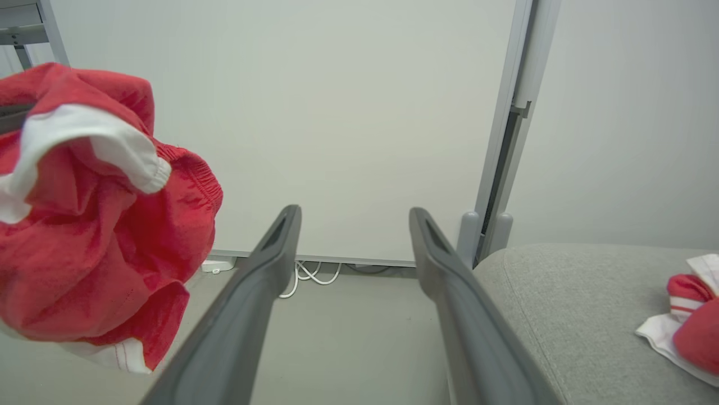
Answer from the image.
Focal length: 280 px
Estimate the extra distance from the camera to the spot at pixel (239, 237) compared with the spot at pixel (304, 115). Round it.
7 in
Out of the spot at pixel (237, 313) and the spot at pixel (433, 100), which one is the farther away?
[a] the spot at pixel (237, 313) [b] the spot at pixel (433, 100)
b
Could you check which is nearer to the camera, the spot at pixel (608, 124) or the spot at pixel (146, 351)?
[a] the spot at pixel (608, 124) [b] the spot at pixel (146, 351)
b
For this image, determine the depth of the spot at pixel (281, 72).
[a] 47 in [b] 67 in [c] 32 in [d] 22 in
d
From the spot at pixel (608, 124), how far is the spot at pixel (146, 351)?
[a] 31 in [b] 17 in [c] 10 in [d] 5 in
a
